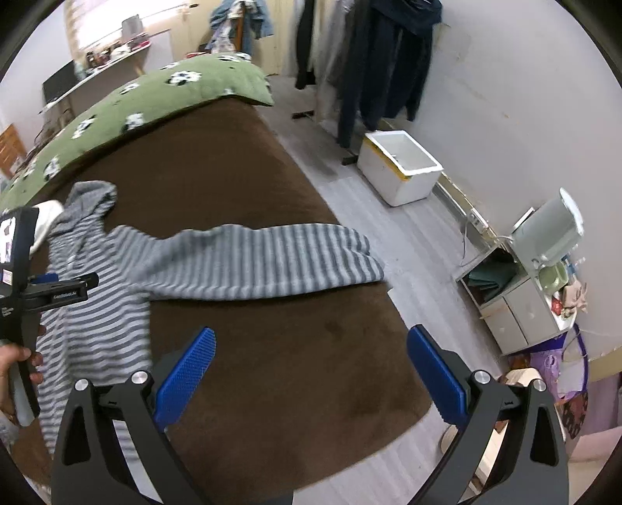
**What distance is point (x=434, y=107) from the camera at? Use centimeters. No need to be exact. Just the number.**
91

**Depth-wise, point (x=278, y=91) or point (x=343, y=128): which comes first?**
point (x=343, y=128)

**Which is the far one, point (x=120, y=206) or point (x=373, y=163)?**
point (x=373, y=163)

